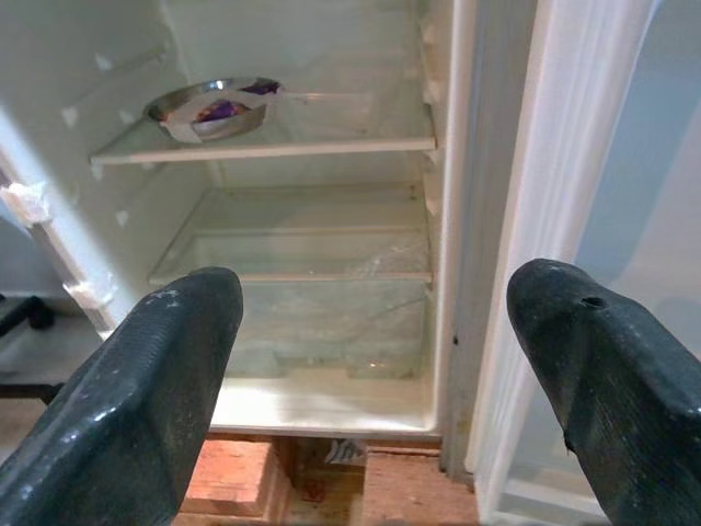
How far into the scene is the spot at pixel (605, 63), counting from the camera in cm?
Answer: Close to 18 centimeters.
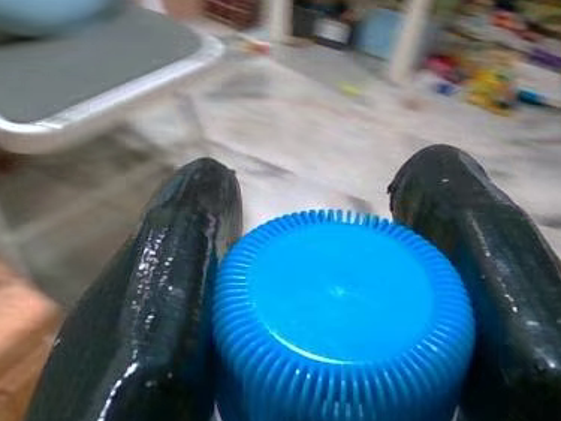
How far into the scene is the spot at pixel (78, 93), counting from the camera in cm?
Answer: Close to 83 centimeters.
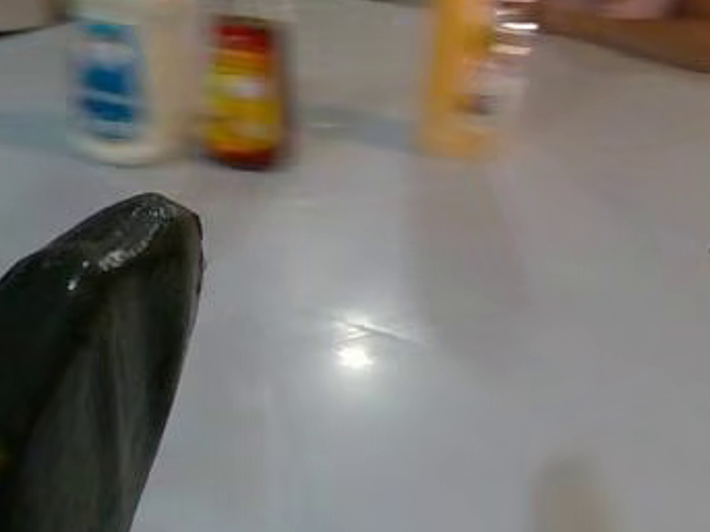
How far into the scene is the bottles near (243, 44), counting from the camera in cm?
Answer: Close to 45 centimeters.
